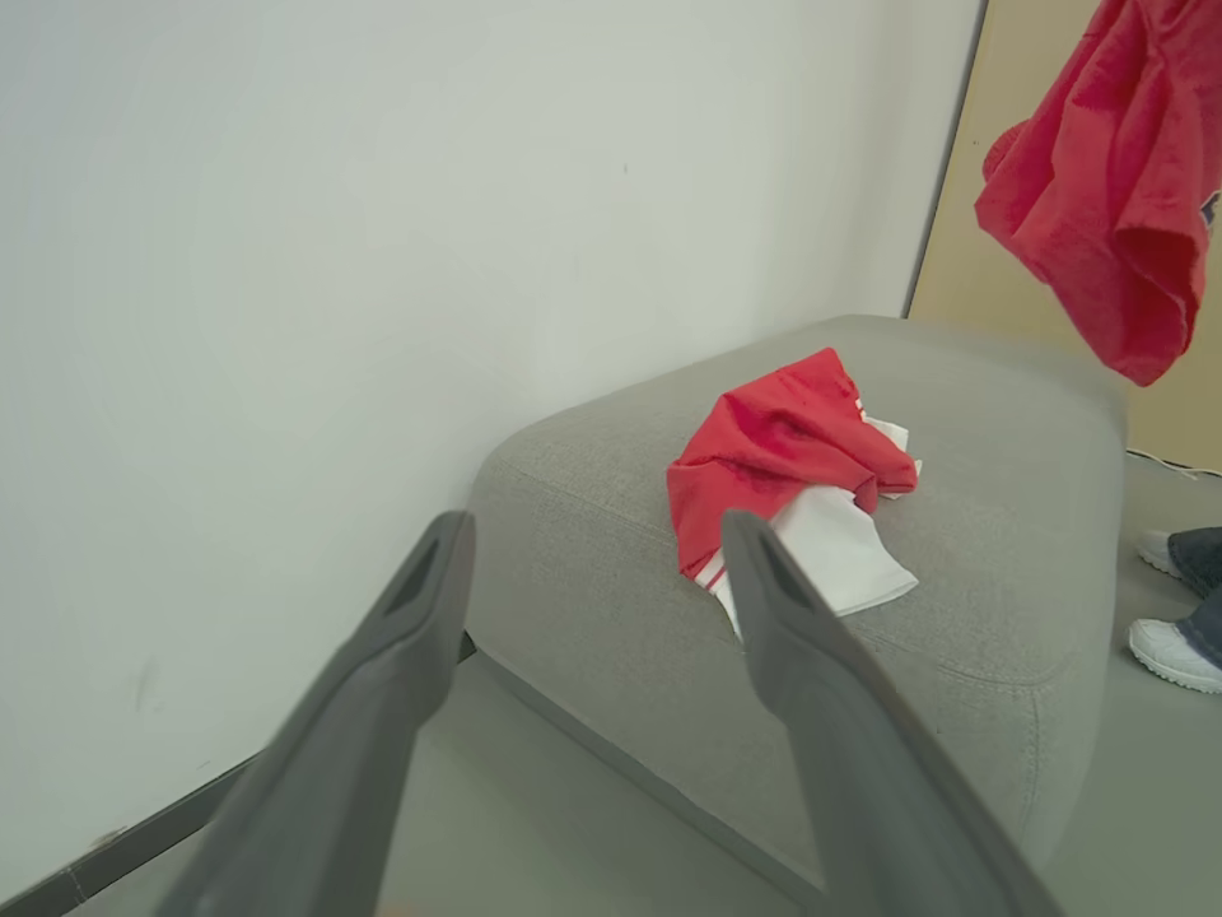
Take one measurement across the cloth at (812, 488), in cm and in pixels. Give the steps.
Real size ≈ 18.9 cm
Opposite edges: (677, 534), (910, 456)
Size in pixels = √((910 - 677)² + (534 - 456)²) = 246 px
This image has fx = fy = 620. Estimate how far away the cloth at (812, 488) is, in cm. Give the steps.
Distance from the camera = focal length · real size / size in pixels = 620 · 18.9 / 246 = 47.6 cm
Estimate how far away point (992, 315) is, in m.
1.620
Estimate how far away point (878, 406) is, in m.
0.694
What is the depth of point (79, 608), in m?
0.425
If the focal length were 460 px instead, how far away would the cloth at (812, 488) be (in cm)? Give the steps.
Distance from the camera = focal length · real size / size in pixels = 460 · 18.9 / 246 = 35.3 cm
